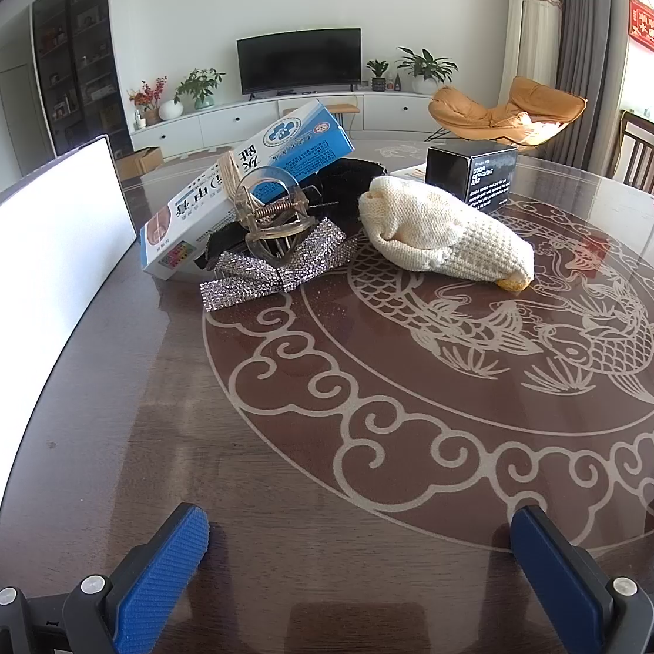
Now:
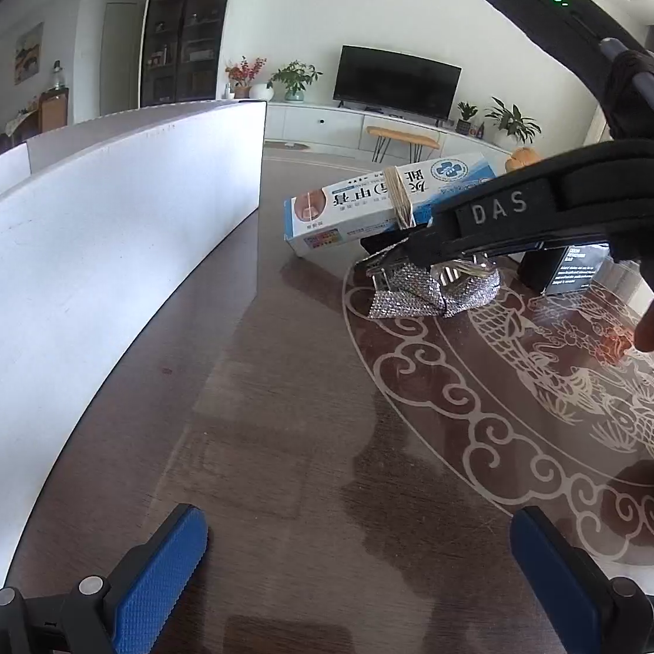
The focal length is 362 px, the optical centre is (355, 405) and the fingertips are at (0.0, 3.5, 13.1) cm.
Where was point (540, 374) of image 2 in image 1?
[444, 326]
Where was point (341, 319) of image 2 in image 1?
[200, 336]
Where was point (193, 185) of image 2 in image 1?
[50, 246]
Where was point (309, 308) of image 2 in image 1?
[175, 334]
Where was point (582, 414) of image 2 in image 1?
[508, 361]
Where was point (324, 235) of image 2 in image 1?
[175, 252]
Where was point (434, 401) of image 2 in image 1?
[297, 402]
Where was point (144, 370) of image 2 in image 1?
[39, 448]
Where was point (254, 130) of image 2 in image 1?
[102, 170]
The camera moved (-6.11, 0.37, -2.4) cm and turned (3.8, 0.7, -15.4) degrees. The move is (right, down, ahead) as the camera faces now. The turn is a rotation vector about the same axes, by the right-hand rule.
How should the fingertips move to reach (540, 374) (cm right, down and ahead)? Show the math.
Match in image 1: (444, 326)
Lens distortion: too large to triangulate
Depth by eye ≈ 19.3 cm
Right of the camera ≈ 10.9 cm
Down from the camera ≈ -1.8 cm
From the fingertips = (right, down, depth) - fingertips = (10.9, -1.8, 19.3) - (0.0, 3.5, 13.1) = (10.9, -5.3, 6.2) cm
Between the fingers? no
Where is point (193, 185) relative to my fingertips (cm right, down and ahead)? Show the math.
Match in image 1: (50, 246)
Lens distortion: too large to triangulate
Depth by eye ≈ 16.3 cm
Right of the camera ≈ -9.2 cm
Down from the camera ≈ -12.5 cm
From the fingertips = (right, down, depth) - fingertips = (-9.2, -12.5, 16.3) - (0.0, 3.5, 13.1) = (-9.2, -16.0, 3.2) cm
Between the fingers? no
